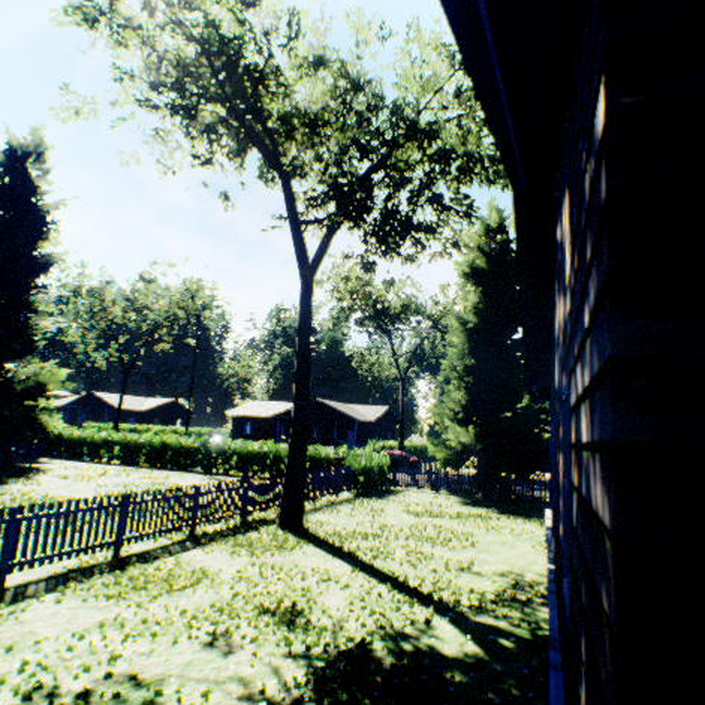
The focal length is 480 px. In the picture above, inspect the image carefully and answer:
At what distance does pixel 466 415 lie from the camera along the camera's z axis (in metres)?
25.3

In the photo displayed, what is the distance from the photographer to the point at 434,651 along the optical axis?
6937 millimetres

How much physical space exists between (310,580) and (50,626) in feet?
14.9

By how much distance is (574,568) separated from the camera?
2.64m

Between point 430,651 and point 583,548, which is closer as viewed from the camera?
point 583,548

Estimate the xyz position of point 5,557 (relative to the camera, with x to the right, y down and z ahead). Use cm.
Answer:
(-618, 369, 900)

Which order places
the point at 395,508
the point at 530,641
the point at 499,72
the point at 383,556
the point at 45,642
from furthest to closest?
the point at 395,508, the point at 383,556, the point at 530,641, the point at 45,642, the point at 499,72

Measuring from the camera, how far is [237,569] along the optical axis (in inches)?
409

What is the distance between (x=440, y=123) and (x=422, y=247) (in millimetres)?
4698

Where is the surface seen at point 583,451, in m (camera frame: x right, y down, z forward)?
(1.03, 0.44, 2.07)

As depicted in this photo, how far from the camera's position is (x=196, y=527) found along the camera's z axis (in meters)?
13.8

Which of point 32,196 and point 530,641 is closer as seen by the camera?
point 530,641

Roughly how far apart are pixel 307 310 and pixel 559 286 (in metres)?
11.8

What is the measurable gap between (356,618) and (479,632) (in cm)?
202

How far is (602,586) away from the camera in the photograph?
4.53 feet

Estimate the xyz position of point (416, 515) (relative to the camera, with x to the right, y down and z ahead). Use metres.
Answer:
(2.56, 6.38, 18.55)

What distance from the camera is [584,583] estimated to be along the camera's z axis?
1978 mm

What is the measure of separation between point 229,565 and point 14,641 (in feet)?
14.9

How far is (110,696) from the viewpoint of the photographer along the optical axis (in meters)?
5.58

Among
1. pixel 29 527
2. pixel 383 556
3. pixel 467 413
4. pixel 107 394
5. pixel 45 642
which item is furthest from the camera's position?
pixel 107 394

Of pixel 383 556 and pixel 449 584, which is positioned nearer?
pixel 449 584

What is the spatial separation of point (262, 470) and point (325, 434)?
31.5 meters

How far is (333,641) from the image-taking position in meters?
7.18
